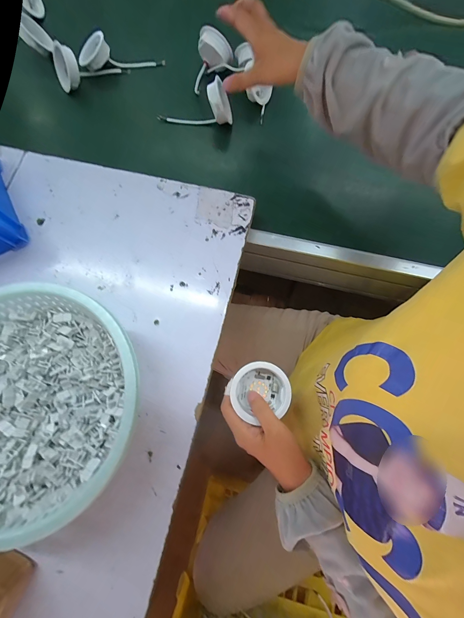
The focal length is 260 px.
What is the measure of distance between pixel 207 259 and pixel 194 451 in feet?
3.114

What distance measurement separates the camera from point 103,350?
1.011 ft

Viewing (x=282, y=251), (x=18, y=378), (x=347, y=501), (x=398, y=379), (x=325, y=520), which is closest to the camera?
(x=398, y=379)

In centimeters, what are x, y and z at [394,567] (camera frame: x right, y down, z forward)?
(11.3, 18.1, 18.3)

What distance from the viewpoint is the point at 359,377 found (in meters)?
0.234

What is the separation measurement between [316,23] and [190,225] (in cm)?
62.8

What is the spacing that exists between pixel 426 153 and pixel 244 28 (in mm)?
295

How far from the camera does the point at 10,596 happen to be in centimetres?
26.5

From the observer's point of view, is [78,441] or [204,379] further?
[204,379]

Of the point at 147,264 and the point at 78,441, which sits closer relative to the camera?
the point at 78,441

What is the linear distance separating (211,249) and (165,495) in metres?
0.333

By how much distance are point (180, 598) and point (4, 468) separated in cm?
51.0

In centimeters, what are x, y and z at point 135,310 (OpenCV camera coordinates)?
(-13.8, 0.3, 37.3)

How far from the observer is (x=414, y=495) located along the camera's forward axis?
178 mm

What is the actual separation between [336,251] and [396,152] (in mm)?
147

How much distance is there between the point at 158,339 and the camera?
14.49 inches

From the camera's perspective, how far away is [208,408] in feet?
3.523

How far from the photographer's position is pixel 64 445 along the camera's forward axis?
277 mm

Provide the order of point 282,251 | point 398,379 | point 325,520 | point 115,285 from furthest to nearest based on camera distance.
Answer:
point 282,251
point 115,285
point 325,520
point 398,379

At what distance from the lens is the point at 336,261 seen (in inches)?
17.21

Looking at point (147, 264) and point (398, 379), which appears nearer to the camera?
point (398, 379)

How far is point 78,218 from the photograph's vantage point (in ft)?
1.371

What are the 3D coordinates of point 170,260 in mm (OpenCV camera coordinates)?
(-93, -73, 393)
